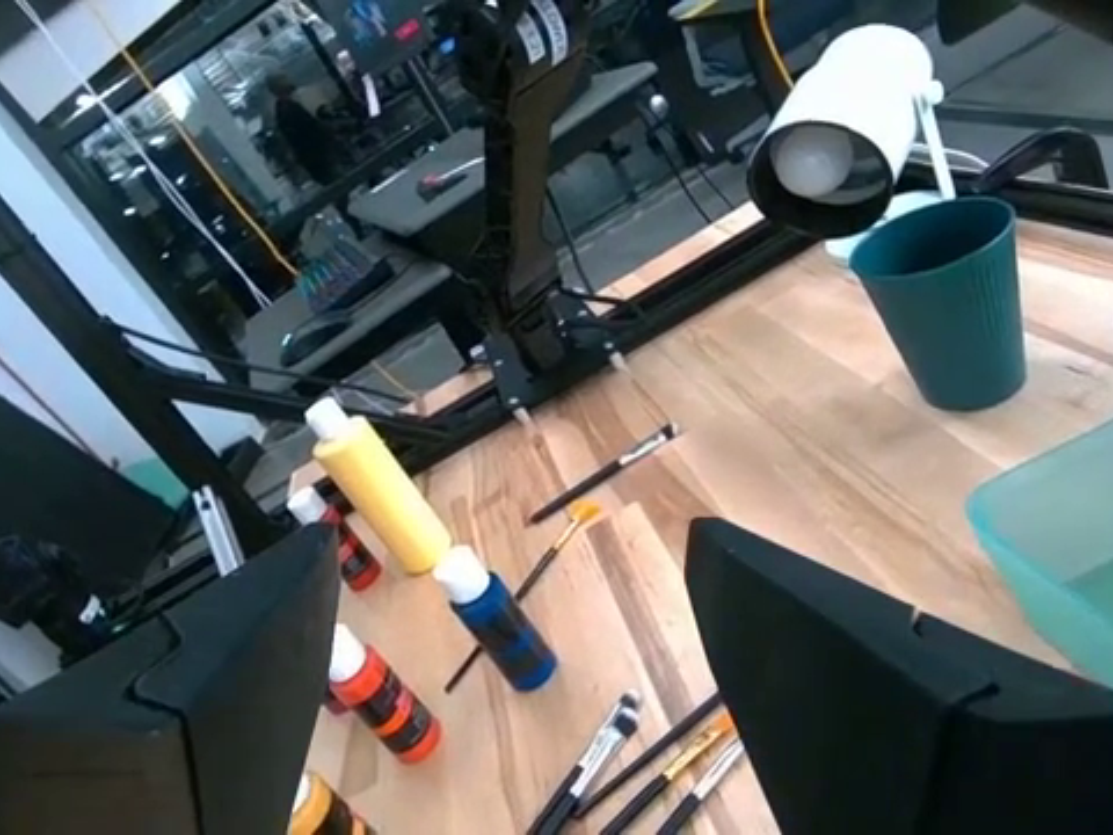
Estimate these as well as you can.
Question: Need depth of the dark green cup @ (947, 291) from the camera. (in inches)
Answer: 15.7

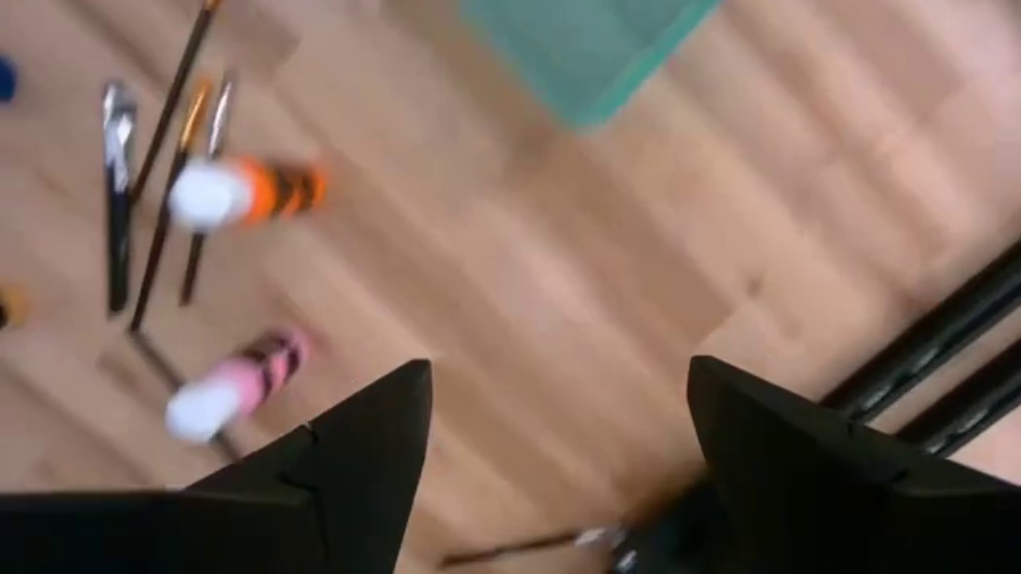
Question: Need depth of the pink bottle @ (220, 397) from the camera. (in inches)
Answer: 10.1

